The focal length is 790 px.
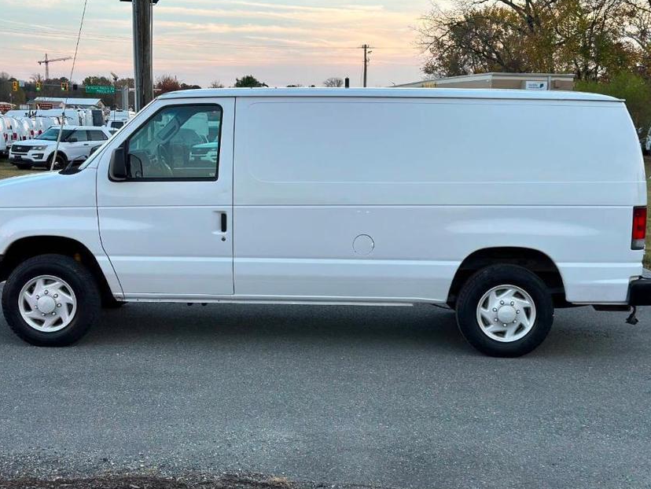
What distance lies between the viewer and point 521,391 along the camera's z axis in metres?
5.46

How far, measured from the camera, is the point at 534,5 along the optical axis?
42475mm

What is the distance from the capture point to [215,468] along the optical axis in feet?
13.3

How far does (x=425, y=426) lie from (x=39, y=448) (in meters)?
2.22

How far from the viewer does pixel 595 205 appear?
592 centimetres

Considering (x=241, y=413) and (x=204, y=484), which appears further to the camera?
(x=241, y=413)

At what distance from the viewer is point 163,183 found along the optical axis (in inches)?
239

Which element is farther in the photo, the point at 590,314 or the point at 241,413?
the point at 590,314

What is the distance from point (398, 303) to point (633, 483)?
2.51 metres

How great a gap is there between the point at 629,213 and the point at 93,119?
37.3 meters

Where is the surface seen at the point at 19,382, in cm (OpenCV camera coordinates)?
(-214, 96, 545)

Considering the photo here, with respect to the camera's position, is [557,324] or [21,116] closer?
[557,324]

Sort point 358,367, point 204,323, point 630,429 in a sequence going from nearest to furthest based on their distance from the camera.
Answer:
point 630,429, point 358,367, point 204,323

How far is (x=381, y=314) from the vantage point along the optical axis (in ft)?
25.3

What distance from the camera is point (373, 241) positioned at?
19.8ft

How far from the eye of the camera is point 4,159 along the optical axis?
33934 millimetres

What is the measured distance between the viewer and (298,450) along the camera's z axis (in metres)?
4.34

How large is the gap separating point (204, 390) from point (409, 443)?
157 centimetres

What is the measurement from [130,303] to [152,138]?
2.47 metres

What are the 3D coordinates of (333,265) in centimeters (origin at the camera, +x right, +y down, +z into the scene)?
(6, 16, 608)

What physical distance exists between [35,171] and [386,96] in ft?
80.2

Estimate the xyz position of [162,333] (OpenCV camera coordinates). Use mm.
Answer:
(-1432, 783, 6875)

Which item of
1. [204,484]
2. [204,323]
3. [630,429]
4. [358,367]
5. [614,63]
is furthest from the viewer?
[614,63]
